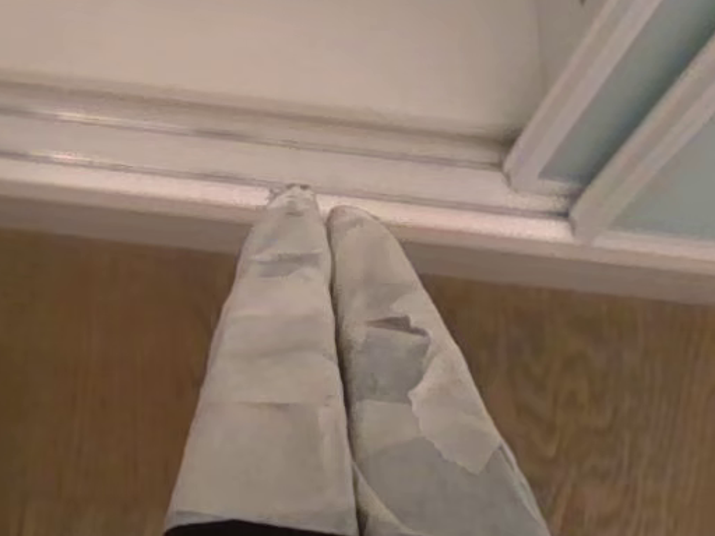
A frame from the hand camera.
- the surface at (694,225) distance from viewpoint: 77.8 centimetres
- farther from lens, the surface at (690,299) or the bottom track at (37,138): the surface at (690,299)
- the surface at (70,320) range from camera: 74.4 centimetres
